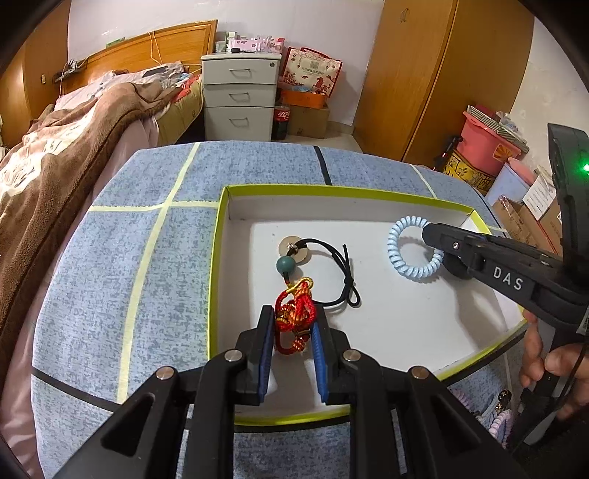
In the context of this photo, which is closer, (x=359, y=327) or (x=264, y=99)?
(x=359, y=327)

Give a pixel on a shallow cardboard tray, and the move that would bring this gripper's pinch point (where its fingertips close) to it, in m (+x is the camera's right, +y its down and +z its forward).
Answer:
(217,258), offset (-0.042, -0.032, -0.004)

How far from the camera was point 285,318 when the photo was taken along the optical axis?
4.32 inches

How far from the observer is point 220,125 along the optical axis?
106.1 centimetres

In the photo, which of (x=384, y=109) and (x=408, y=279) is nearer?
(x=408, y=279)

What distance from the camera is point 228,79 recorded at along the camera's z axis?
84.2 centimetres

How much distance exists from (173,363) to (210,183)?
0.536 feet

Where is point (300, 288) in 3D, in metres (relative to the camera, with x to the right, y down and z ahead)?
(0.005, 0.019, 0.122)

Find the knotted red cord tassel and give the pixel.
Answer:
(292,320)

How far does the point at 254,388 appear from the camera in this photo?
0.206 feet

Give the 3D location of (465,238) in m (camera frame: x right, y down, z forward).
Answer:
(0.120, -0.010, 0.122)

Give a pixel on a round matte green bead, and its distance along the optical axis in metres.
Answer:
(286,264), 0.147 metres

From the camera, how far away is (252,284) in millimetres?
147

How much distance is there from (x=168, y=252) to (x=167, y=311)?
0.158 feet

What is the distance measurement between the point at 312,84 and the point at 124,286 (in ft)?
4.927

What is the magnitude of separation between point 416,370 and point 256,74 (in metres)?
1.217

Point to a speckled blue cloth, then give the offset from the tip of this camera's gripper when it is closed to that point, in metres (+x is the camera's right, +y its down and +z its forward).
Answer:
(147, 206), offset (-0.134, -0.079, 0.047)

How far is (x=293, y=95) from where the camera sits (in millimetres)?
1143

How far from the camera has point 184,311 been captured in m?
0.128

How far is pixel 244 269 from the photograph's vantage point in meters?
0.152

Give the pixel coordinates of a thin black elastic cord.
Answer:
[346, 279]

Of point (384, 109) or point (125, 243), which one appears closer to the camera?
point (125, 243)
